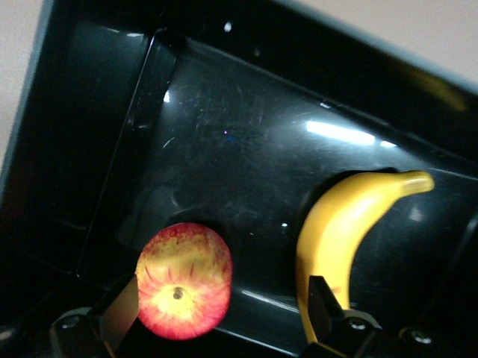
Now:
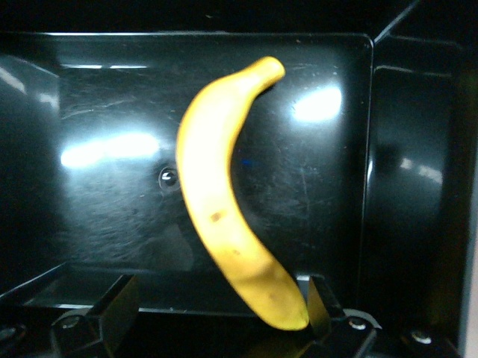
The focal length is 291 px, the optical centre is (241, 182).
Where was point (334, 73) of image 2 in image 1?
[456, 193]
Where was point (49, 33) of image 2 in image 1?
[228, 55]
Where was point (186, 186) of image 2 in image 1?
[319, 257]
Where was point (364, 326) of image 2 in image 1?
on the gripper
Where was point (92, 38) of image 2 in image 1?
[267, 77]
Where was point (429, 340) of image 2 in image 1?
on the gripper
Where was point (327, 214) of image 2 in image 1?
[397, 301]
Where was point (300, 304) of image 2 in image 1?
out of view
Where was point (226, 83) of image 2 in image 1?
[385, 183]
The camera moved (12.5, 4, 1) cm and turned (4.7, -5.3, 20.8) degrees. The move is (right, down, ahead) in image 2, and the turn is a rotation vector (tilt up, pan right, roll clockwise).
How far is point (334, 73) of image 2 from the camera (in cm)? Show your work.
Match in image 1: (456, 193)
Lens distortion: small
With the camera's turn undone = (456, 193) rotated by (-4.7, 5.3, -20.8) degrees = (492, 130)
Shift in x = 492 - 334 = 158 px
Pixels from centre = 492 - 241 = 251 px
Depth = (focal length * move right - pixels from centre * move ahead) / shift = (291 * 12.5 - 251 * 1) / 158 = (3637.5 - 251) / 158 = 3386.5 / 158 = 21.4 cm
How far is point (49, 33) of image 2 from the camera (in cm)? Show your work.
Match in image 1: (228, 55)
Lens distortion: small
With the camera's turn undone = (228, 55) rotated by (-4.7, 5.3, -20.8) degrees = (216, 90)
Shift in x = 216 - 49 = 167 px
Pixels from centre = 216 - 241 = -25 px
Depth = (focal length * move right - pixels from centre * move ahead) / shift = (291 * 12.5 - (-25) * 1) / 167 = (3637.5 - (-25)) / 167 = 3662.5 / 167 = 21.9 cm
